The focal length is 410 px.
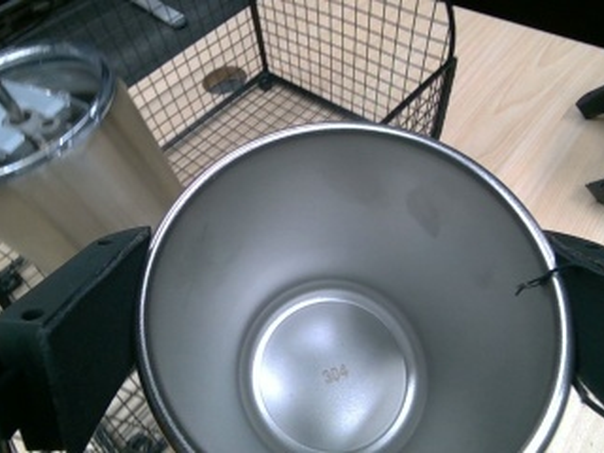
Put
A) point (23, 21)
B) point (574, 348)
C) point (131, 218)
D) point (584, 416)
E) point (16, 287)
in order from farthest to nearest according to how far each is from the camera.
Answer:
point (23, 21) → point (16, 287) → point (584, 416) → point (131, 218) → point (574, 348)

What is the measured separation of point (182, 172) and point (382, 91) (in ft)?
0.70

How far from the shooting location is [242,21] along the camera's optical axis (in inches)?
20.38

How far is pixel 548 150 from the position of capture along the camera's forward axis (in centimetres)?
34.9

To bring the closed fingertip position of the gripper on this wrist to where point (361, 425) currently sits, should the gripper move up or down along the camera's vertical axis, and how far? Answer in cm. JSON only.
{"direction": "down", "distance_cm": 4.4}

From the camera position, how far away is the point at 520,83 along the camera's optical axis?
1.313ft

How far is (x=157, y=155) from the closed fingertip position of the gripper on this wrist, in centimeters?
12.2

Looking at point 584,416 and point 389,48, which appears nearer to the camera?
point 584,416

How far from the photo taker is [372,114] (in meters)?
0.40

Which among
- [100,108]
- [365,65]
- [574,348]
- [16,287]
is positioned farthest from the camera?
[365,65]

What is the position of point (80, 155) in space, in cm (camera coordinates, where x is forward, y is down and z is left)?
(15.3, -2.6, 8.3)

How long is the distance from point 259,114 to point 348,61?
0.12 m

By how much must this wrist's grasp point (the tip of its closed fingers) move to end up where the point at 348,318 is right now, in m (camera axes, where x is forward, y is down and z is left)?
(0.006, 0.019, -0.003)

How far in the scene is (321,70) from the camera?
44.0 centimetres

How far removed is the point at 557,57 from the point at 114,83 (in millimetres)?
437

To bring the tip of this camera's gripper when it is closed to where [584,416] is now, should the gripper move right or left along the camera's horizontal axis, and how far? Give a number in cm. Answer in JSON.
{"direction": "right", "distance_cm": 15.2}

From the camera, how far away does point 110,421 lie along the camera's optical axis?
0.26 metres

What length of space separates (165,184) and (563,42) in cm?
44.8

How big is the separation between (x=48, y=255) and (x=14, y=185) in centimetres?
4.3

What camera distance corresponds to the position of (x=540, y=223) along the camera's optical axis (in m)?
0.31

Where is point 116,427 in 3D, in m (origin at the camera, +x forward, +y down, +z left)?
(0.253, 0.125, 0.115)

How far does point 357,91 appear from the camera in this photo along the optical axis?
1.368ft

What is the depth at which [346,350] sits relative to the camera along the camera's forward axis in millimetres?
115

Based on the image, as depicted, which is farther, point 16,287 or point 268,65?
point 268,65

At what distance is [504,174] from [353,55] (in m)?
0.21

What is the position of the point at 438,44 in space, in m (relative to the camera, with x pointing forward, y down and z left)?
(0.449, -0.201, -0.151)
